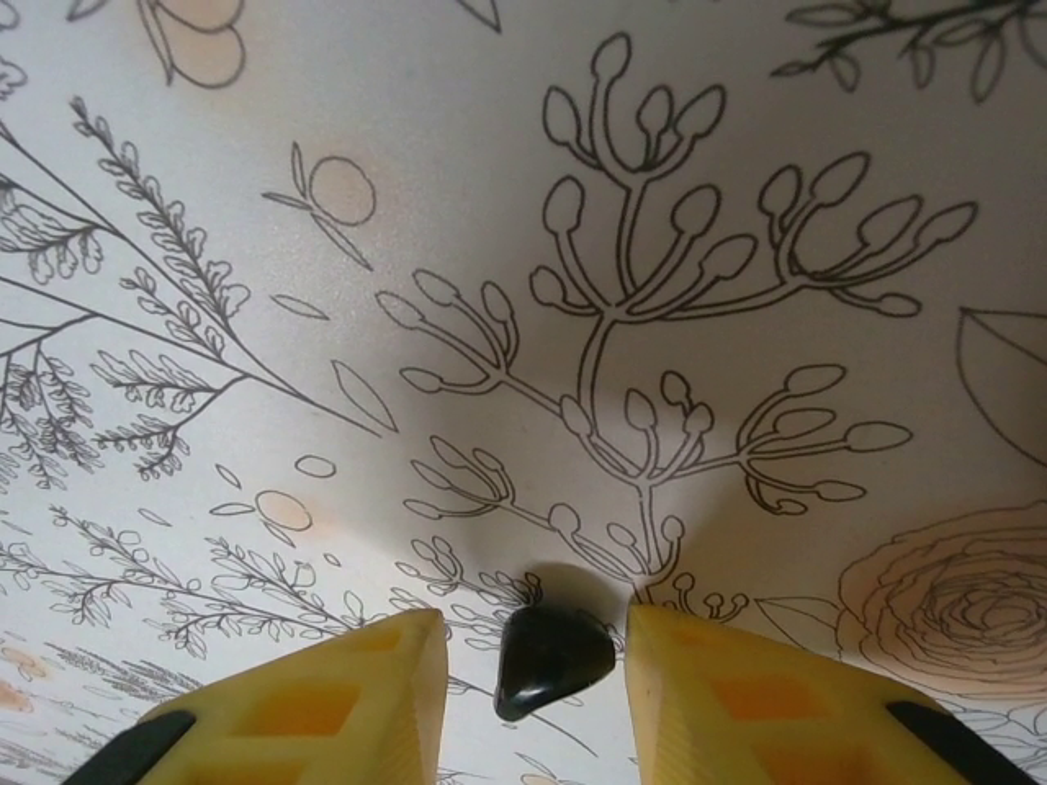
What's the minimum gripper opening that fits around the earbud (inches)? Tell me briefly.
Approximately 0.6 in.
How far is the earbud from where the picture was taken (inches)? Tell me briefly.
Maybe 3.6 in.
